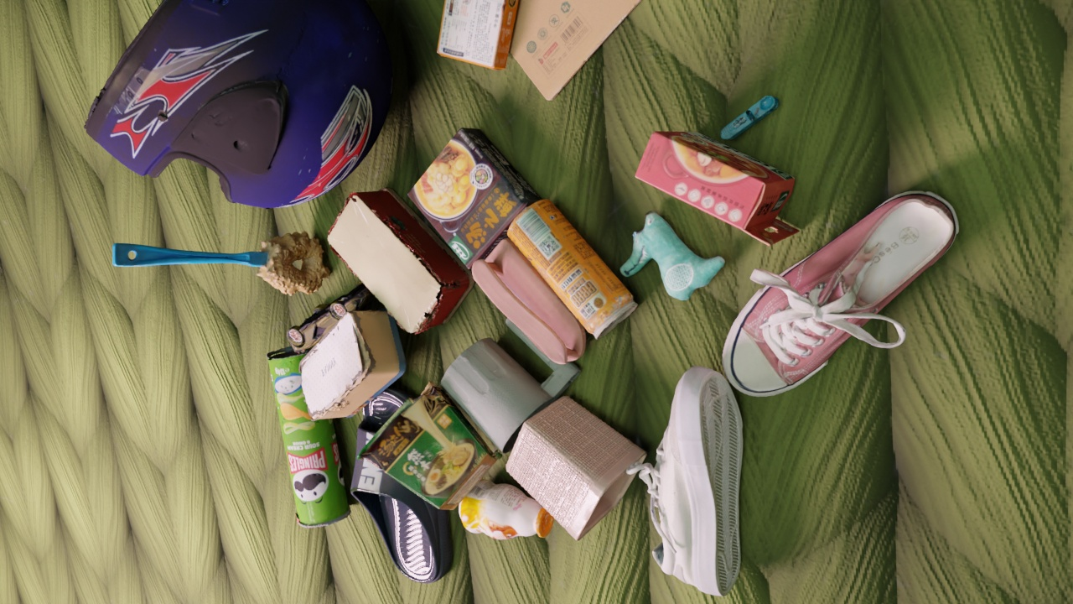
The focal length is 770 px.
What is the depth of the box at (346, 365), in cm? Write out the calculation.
Edge pixels: (304, 399), (397, 326)
Actual span parallel to the image plane ≈ 14.1 cm
Apparent span = √((397 - 304)² + (399 - 326)²) = 118 px
Depth = focal length × actual span / apparent span = 770 × 14.1 / 118 = 92.0 cm
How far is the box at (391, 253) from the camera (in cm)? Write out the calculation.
Edge pixels: (345, 201), (450, 315)
Actual span parallel to the image plane ≈ 17.9 cm
Apparent span = √((450 - 345)² + (315 - 201)²) = 155 px
Depth = focal length × actual span / apparent span = 770 × 17.9 / 155 = 88.9 cm
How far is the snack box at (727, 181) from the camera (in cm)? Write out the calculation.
Edge pixels: (643, 152), (798, 230)
Actual span parallel to the image plane ≈ 14.8 cm
Apparent span = √((798 - 643)² + (230 - 152)²) = 174 px
Depth = focal length × actual span / apparent span = 770 × 14.8 / 174 = 65.5 cm
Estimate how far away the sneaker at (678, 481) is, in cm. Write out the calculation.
Edge pixels: (702, 366), (700, 591)
Actual span parallel to the image plane ≈ 22.0 cm
Apparent span = √((702 - 700)² + (591 - 366)²) = 225 px
Depth = focal length × actual span / apparent span = 770 × 22.0 / 225 = 75.3 cm
